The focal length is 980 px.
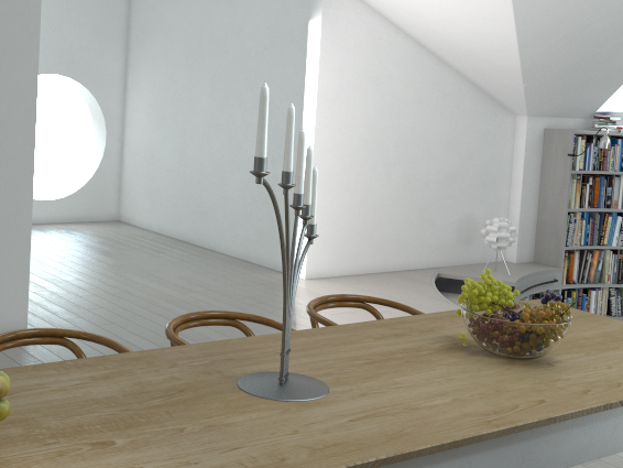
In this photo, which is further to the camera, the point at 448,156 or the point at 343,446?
the point at 448,156

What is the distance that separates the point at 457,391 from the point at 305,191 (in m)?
0.73

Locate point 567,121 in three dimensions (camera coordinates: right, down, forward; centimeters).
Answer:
(261, -116, 1014)

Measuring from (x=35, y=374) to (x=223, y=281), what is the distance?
5339 mm

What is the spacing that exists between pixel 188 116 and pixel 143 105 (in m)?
0.93

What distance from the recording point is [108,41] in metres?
10.5

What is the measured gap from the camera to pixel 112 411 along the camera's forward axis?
254 centimetres

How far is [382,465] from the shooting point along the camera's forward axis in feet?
7.84

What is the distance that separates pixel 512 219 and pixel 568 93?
138 centimetres

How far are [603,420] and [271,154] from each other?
5971 millimetres

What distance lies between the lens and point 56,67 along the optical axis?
1018cm

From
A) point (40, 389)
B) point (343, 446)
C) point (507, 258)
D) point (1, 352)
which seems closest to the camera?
point (343, 446)

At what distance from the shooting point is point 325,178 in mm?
8408

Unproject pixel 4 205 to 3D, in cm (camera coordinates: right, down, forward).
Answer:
(-189, -17, 592)

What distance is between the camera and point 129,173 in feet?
35.3

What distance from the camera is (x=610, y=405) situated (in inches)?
117

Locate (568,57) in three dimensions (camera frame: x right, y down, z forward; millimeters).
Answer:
(2254, -1552, 8656)

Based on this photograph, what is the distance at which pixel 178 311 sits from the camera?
22.9 ft

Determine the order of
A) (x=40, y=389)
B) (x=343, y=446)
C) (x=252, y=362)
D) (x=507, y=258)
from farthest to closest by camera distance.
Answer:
1. (x=507, y=258)
2. (x=252, y=362)
3. (x=40, y=389)
4. (x=343, y=446)

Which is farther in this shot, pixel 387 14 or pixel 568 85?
pixel 568 85

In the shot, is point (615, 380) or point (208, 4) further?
point (208, 4)

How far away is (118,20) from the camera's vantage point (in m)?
10.6

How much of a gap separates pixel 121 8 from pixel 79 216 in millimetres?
2355
